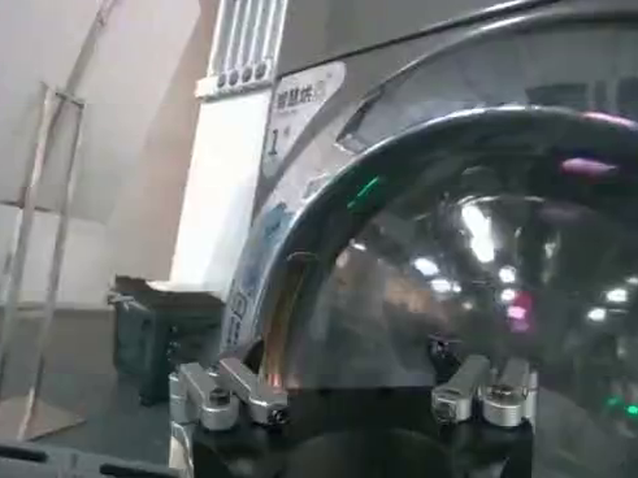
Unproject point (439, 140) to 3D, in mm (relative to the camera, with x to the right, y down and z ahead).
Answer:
(95, -77, 339)

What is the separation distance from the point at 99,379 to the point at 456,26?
197.2cm

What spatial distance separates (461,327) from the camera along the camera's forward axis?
36.6 centimetres

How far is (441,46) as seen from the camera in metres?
0.38

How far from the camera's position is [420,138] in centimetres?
34.4

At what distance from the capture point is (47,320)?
57.56 inches

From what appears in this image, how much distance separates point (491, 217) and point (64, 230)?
149.2cm

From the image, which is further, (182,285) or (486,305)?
(182,285)

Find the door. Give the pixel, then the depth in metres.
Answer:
[519, 260], 0.331 metres

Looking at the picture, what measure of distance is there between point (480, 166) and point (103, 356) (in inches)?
91.74

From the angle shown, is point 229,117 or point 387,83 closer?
point 387,83

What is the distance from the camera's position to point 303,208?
0.41 meters

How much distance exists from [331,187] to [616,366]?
25.7 centimetres

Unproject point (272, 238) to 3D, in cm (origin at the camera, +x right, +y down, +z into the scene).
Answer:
(-4.6, 0.0, 42.8)

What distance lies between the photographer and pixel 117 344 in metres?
1.82

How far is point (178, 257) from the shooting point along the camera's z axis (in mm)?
2179

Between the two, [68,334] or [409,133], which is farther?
[68,334]

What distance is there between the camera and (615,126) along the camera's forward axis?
0.25 m
